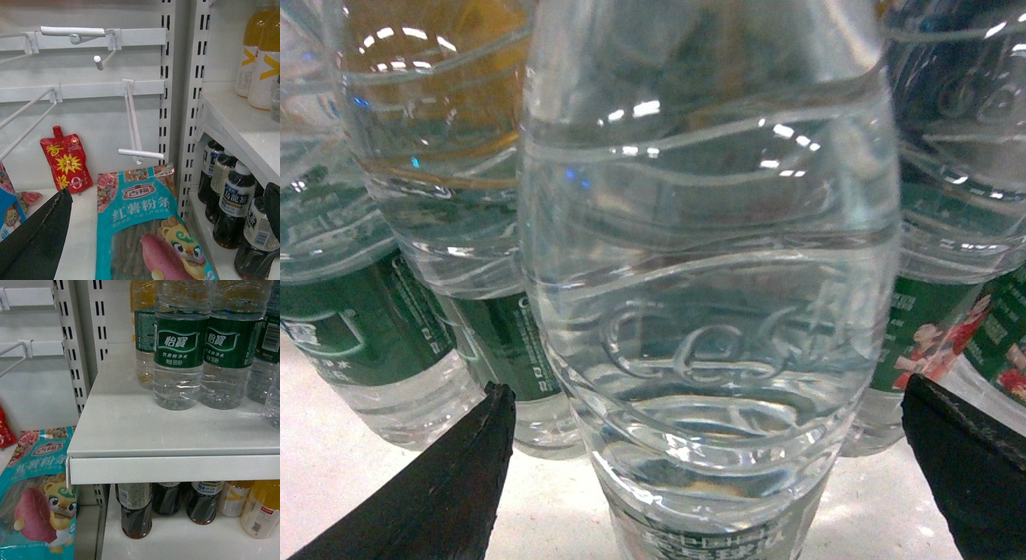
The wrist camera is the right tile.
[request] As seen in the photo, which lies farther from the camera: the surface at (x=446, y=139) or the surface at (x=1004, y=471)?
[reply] My answer is the surface at (x=446, y=139).
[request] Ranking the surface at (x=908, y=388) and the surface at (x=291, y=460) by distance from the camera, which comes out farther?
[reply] The surface at (x=291, y=460) is farther.
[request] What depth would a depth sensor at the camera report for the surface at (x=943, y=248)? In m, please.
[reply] Its depth is about 0.125m.
